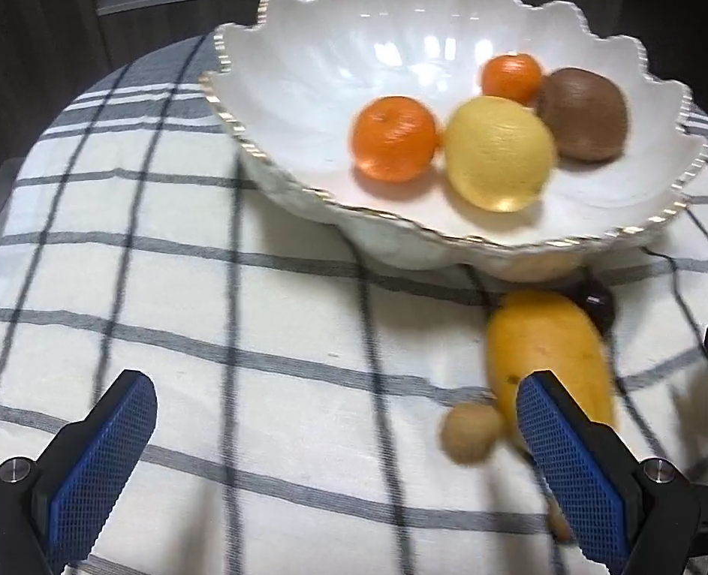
Q1. distance camera the checked cloth at x=192, y=307
Give it in cm.
A1. about 20.2 cm

Q2. distance camera point x=164, y=146
Give it in cm.
A2. about 27.2 cm

Q3. distance camera point x=176, y=263
Give it in cm.
A3. about 21.6 cm

Q4. distance camera point x=189, y=383
Give it in cm.
A4. about 17.9 cm

Q5. distance camera point x=171, y=168
Give it in cm.
A5. about 25.9 cm

Q6. distance camera point x=555, y=75
Give it in cm.
A6. about 23.4 cm

Q7. How far off is the checked cloth at x=192, y=307 from point x=555, y=75 in cm?
A7. about 23.8 cm

Q8. Checking: how far is point x=126, y=143 from point x=164, y=146 in cm?
A8. about 3.1 cm

